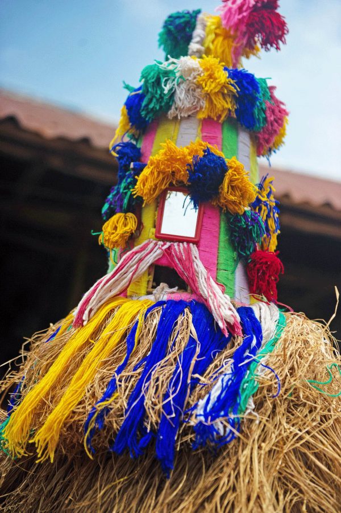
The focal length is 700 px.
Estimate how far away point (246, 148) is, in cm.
127.0
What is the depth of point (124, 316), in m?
1.14
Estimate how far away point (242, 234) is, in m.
1.20
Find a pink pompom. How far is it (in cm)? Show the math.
Location: (271, 123)
Edges: (262, 154), (275, 87)
Size in the image = sqrt((275 - 262)^2 + (154 - 87)^2) = 68 px
True size ≈ 12.7 cm
Depth = focal length * true size / size in the image = 700 * 12.7 / 68 = 130.7 cm
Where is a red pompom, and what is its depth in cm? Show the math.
Location: (264, 274)
Edges: (263, 251), (268, 300)
Size in the image = sqrt((268 - 263)^2 + (300 - 251)^2) = 49 px
True size ≈ 8.7 cm
Depth = focal length * true size / size in the image = 700 * 8.7 / 49 = 124.3 cm
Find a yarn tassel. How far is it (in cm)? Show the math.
Location: (186, 380)
Edges: (162, 468), (208, 311)
Size in the image = sqrt((208 - 162)^2 + (468 - 311)^2) = 164 px
True size ≈ 24.6 cm
Depth = focal length * true size / size in the image = 700 * 24.6 / 164 = 105.0 cm
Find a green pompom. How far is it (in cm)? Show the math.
Location: (156, 90)
Edges: (152, 120), (159, 62)
Size in the image = sqrt((159 - 152)^2 + (120 - 62)^2) = 58 px
True size ≈ 10.4 cm
Depth = focal length * true size / size in the image = 700 * 10.4 / 58 = 125.5 cm
